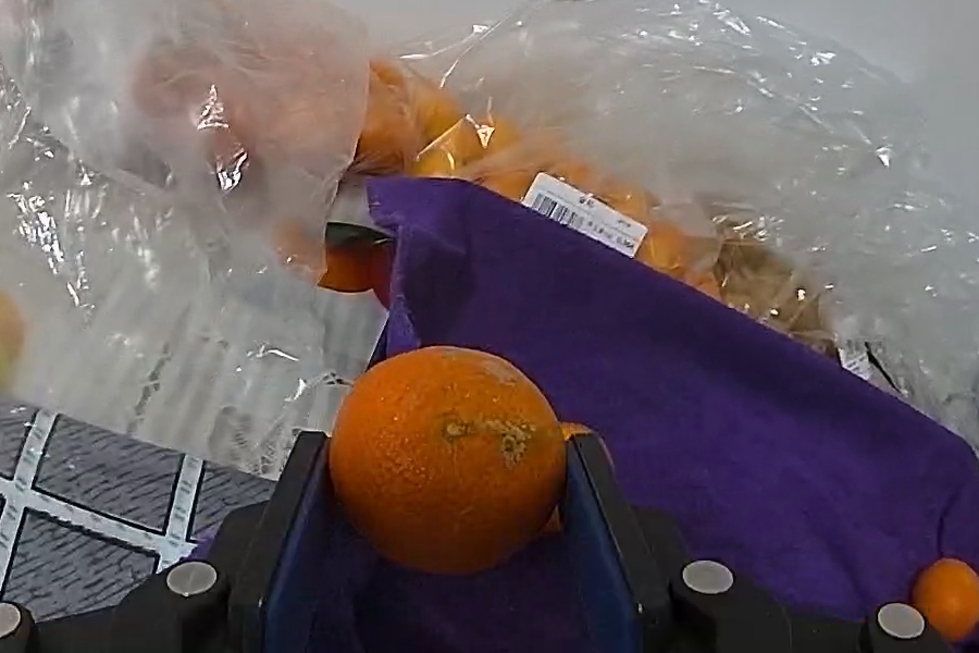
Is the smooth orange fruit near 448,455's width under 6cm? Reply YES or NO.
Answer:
YES
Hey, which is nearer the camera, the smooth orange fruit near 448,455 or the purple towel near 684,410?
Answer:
the smooth orange fruit
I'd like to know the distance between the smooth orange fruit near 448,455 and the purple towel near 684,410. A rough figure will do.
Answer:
20cm
